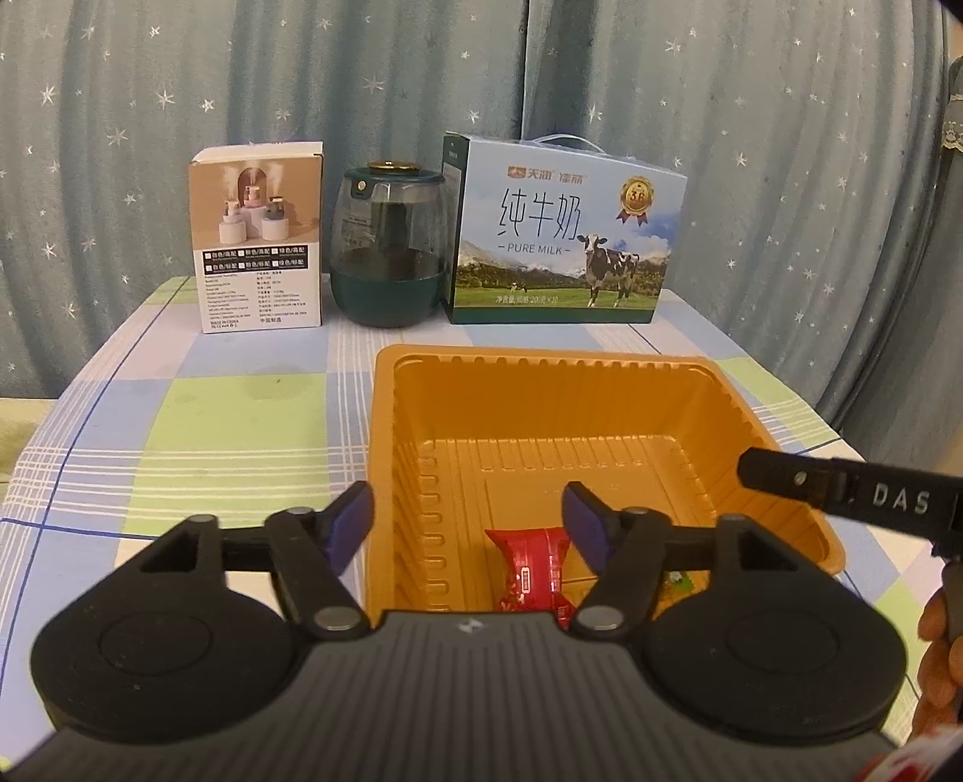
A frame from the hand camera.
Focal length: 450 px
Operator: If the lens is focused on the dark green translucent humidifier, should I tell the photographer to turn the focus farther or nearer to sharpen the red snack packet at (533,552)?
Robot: Nearer.
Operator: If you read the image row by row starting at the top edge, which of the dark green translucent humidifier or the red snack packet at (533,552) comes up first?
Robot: The dark green translucent humidifier.
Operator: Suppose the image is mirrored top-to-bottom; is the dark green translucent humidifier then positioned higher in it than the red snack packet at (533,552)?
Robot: No.
